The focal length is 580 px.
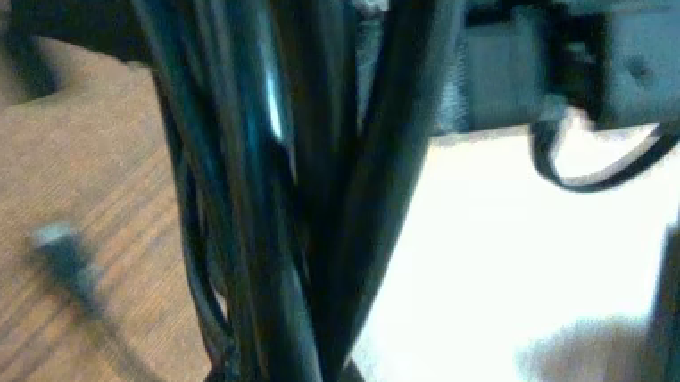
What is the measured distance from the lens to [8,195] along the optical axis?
288 mm

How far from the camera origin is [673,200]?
509 mm

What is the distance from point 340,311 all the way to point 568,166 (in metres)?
0.440

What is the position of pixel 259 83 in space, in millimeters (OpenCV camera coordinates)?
(-10, -13, 68)

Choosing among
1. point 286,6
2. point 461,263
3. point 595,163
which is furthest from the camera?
point 595,163

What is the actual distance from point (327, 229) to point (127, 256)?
0.848 ft

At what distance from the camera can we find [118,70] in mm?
345

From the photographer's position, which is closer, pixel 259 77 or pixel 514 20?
pixel 259 77

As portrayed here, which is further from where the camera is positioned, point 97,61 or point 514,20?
point 97,61

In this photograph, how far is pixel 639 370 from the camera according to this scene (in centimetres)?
41.2

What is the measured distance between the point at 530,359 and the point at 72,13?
353mm

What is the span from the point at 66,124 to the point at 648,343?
413 millimetres

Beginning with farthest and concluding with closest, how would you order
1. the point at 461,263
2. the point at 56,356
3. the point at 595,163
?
the point at 595,163 > the point at 461,263 > the point at 56,356

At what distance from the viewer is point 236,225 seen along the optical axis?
0.073 metres

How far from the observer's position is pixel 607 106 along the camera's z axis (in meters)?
0.090

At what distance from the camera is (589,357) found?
1.310ft

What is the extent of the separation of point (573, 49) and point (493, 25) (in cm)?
1.3

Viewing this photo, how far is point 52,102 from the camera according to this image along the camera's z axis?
319mm

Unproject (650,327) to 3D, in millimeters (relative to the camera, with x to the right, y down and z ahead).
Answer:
(221, 97, 434)

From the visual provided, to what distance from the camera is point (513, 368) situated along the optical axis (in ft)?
1.216

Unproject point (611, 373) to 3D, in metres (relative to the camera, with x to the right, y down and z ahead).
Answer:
(0.178, 0.120, 0.400)

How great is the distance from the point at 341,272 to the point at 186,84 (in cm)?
3.3

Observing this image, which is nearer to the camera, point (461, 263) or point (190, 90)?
point (190, 90)
